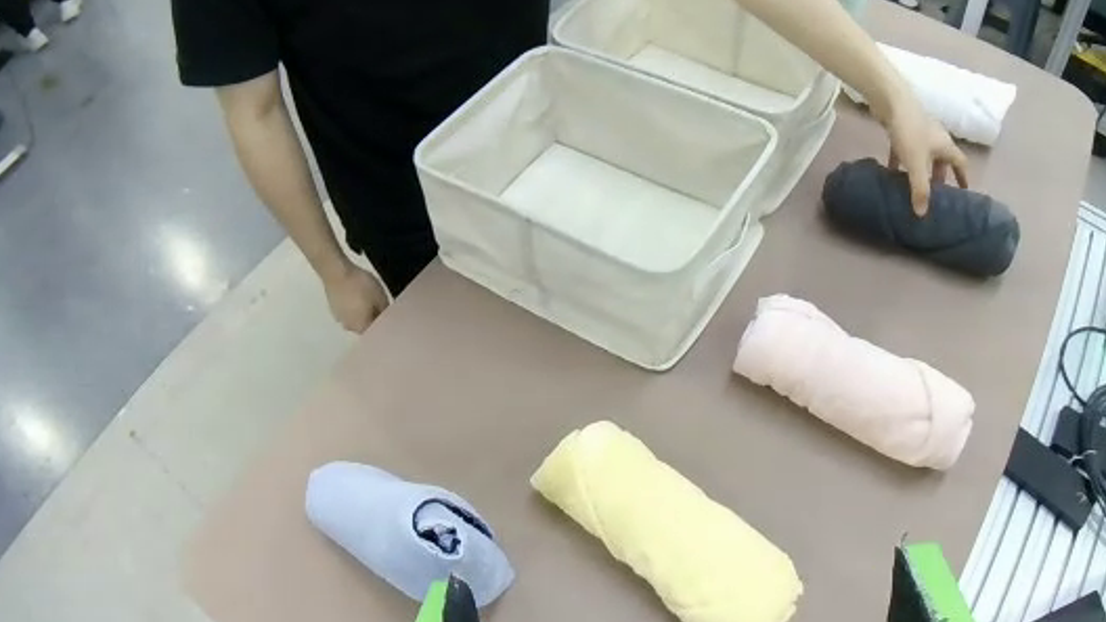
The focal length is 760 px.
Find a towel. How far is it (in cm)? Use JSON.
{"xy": [717, 574], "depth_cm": 53.4}
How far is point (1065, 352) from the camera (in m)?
0.865
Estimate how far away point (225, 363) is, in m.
1.747
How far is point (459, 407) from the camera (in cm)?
68.5
